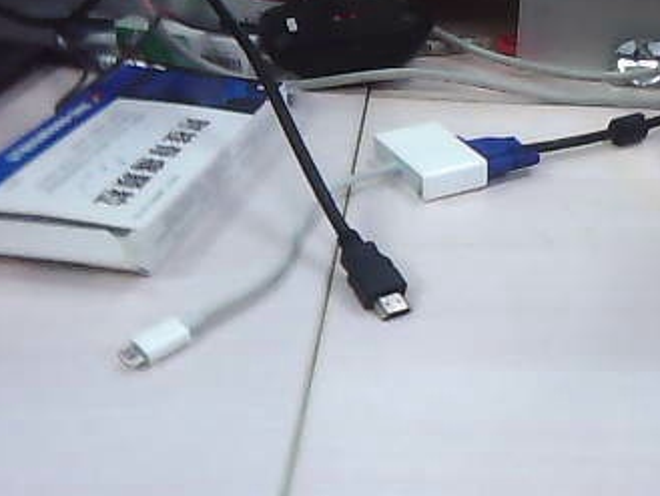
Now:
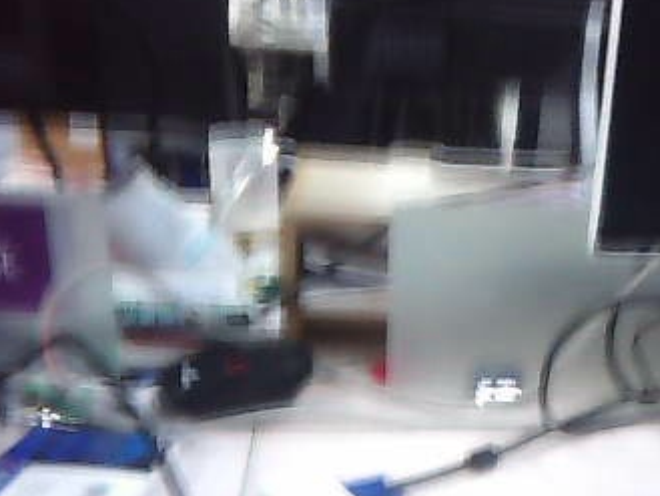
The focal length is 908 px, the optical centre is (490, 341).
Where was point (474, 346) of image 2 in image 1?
[619, 7]
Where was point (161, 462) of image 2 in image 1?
[264, 100]
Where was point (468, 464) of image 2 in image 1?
[613, 134]
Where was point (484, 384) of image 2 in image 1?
[630, 51]
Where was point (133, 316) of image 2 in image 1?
out of view
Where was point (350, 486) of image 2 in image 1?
[477, 145]
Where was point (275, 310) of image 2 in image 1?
out of view
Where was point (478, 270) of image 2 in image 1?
out of view
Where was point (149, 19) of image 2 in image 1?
out of view
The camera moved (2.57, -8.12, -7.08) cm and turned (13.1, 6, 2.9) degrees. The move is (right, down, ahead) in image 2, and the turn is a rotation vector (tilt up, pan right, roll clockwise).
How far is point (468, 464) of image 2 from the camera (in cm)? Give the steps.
Same point in image 1: (613, 134)
Lens distortion: small
Corrected for the turn = (613, 134) rotated by (-13.1, -6, -2.9) degrees = (510, 343)
Shift in y = 343 − 464 = -121 px
Pixels from centre = 343 − 341 = 2 px
Depth = (focal length × move down − pixels from centre × move ahead) / shift = (908 × (-8.12) − 2 × (-7.08)) / (-121) = (-7372.96 − (-14.16)) / (-121) = -7358.8 / (-121) = 60.8 cm
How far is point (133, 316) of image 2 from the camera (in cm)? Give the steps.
Same point in image 1: out of view, so can't triangulate
Depth by eye ≈ 68.2 cm
